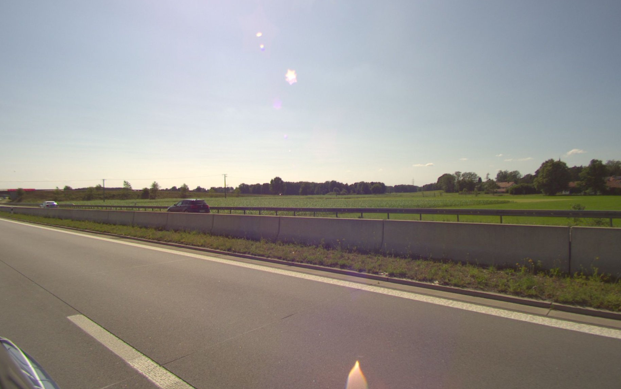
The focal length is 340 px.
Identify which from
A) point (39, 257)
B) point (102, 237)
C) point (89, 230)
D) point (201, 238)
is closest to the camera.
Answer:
point (39, 257)

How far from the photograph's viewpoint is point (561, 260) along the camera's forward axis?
5904mm

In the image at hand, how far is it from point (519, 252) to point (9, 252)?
44.3 ft

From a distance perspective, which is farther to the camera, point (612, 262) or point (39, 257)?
point (39, 257)

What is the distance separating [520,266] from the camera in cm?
618

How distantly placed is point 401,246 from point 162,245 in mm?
8502

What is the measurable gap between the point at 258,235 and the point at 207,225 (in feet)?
9.93

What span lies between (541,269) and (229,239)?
8482 mm

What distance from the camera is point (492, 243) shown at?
664cm

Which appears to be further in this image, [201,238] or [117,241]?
[117,241]

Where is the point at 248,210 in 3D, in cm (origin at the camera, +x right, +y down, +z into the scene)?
(-537, 132, 2900)

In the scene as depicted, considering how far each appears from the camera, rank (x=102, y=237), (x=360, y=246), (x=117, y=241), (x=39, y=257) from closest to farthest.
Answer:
(x=360, y=246)
(x=39, y=257)
(x=117, y=241)
(x=102, y=237)

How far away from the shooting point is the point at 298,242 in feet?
31.5

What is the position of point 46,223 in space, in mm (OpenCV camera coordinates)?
(-18849, 2005, 23655)

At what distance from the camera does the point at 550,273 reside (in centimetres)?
561

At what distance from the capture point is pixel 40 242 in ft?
41.0

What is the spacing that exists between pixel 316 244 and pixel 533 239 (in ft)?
15.9

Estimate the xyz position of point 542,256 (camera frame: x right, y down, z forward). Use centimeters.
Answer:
(407, 106, 610)

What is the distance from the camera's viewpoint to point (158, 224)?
15186mm

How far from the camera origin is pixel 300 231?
973 centimetres

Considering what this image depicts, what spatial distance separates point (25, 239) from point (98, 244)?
4.73 meters

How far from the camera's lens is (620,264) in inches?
213

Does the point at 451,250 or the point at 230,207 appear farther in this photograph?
the point at 230,207
